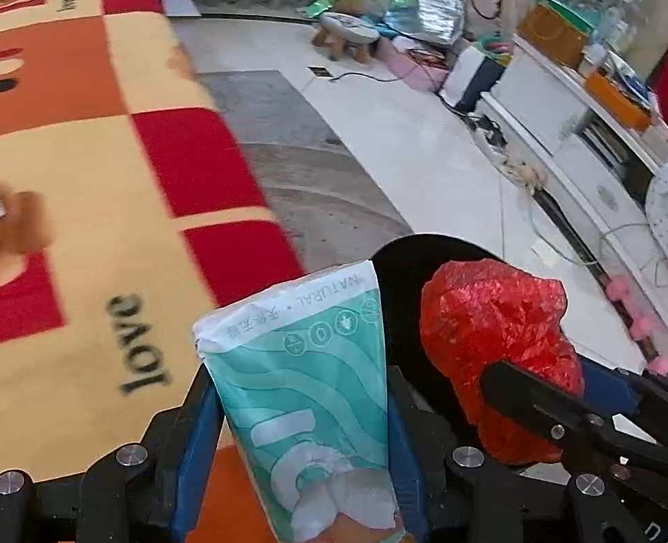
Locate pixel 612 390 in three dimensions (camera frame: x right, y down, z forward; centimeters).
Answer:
(11.8, 4.8, 14.5)

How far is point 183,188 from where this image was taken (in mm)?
265

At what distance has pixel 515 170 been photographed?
4.961ft

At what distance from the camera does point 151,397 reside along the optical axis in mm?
179

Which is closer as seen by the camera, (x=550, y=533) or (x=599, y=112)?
(x=550, y=533)

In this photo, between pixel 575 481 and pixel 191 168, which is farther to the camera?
pixel 191 168

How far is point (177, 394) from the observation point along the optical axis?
18.5cm

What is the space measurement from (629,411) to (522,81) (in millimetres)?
1660

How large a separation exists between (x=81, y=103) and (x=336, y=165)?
3.007ft

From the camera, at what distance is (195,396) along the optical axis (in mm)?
95

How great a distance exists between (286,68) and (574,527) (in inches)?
65.24

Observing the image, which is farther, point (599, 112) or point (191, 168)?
point (599, 112)

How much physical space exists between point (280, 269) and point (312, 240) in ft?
2.309

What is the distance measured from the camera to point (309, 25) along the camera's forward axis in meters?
1.901

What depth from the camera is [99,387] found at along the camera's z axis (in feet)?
0.565

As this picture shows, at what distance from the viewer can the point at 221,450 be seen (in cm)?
17.5

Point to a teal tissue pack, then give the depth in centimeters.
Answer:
[305,391], 9.9 centimeters

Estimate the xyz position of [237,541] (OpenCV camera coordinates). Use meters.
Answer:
(-0.039, 0.116, 0.152)
